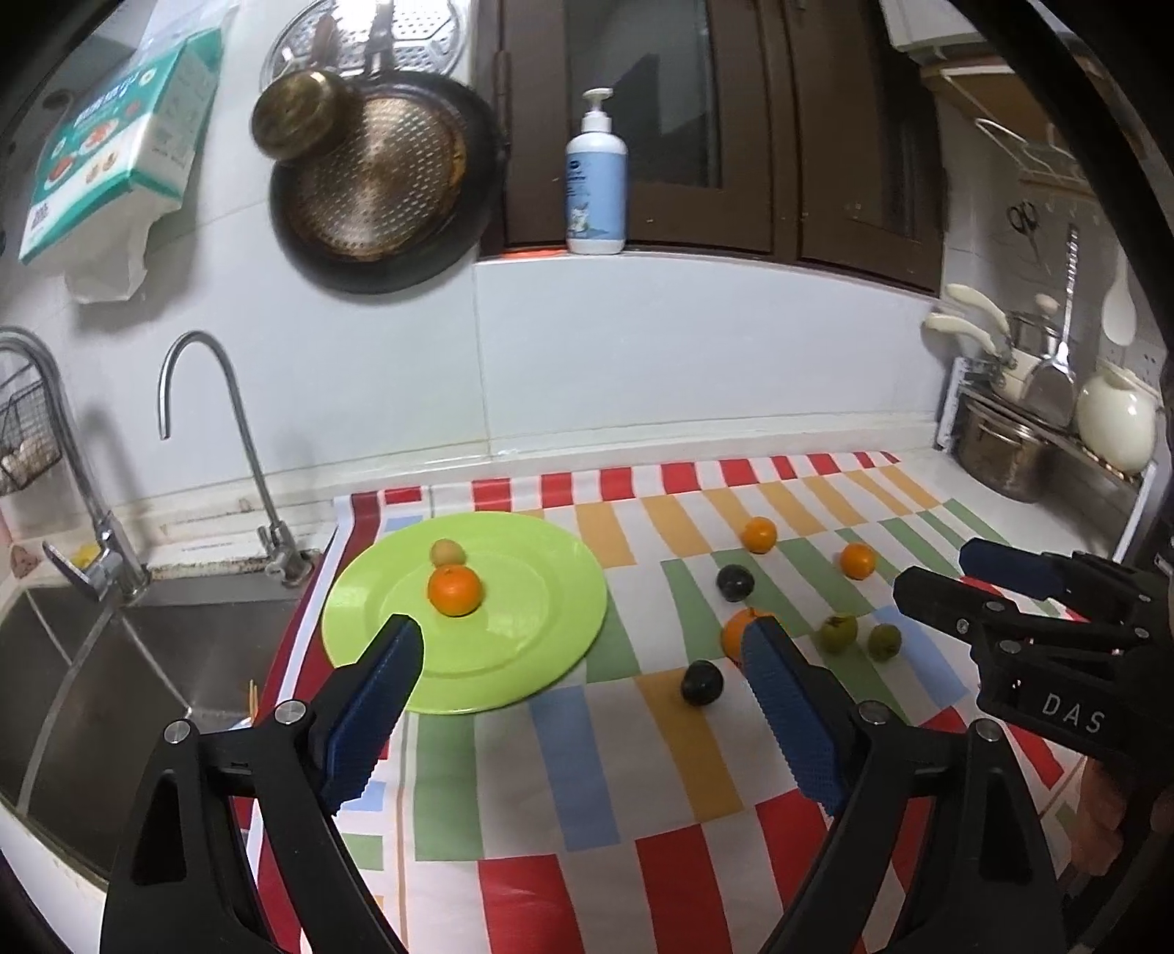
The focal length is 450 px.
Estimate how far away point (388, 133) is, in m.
0.255
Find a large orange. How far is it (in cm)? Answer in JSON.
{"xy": [454, 588], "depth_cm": 31.0}
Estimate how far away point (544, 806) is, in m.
0.198
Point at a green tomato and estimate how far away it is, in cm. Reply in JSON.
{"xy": [837, 634], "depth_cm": 26.9}
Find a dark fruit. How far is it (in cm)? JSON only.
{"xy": [703, 684], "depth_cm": 24.5}
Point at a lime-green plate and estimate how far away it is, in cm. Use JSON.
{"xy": [544, 607], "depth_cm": 32.7}
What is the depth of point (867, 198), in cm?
45.0
